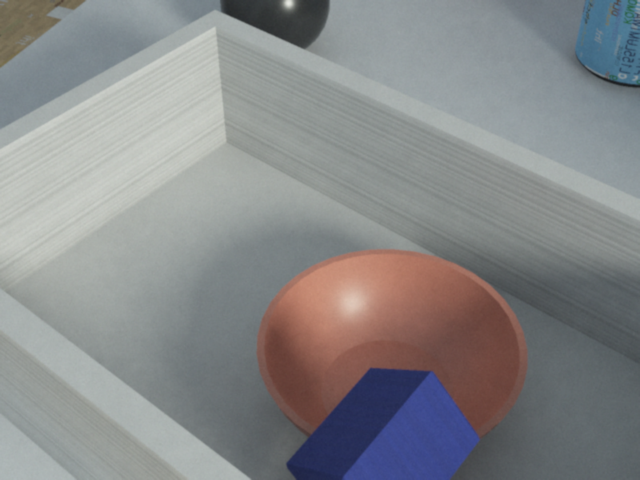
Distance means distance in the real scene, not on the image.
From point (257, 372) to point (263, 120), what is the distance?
0.472ft

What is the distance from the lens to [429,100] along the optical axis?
53.6cm

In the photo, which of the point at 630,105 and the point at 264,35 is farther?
the point at 630,105

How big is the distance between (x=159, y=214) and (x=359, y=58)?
0.599 feet

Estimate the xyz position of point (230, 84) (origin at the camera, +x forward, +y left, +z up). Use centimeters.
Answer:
(47.2, 4.6, 8.0)

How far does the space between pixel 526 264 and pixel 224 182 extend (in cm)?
16.6

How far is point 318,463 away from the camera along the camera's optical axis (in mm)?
281

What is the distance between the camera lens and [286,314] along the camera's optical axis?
1.227 ft

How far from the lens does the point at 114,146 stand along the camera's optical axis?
0.43 m

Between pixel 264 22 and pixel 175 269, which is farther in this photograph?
pixel 264 22

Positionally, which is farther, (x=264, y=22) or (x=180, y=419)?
(x=264, y=22)

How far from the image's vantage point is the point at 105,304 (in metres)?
0.42

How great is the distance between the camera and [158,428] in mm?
281

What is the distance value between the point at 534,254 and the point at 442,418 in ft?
0.42

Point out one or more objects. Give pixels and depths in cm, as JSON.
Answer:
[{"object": "block", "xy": [388, 432], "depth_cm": 27.6}]

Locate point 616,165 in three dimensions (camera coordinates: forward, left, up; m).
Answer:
(0.492, -0.159, 0.040)

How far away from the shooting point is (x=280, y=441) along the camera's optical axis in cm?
36.2

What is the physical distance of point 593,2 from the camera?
530 millimetres
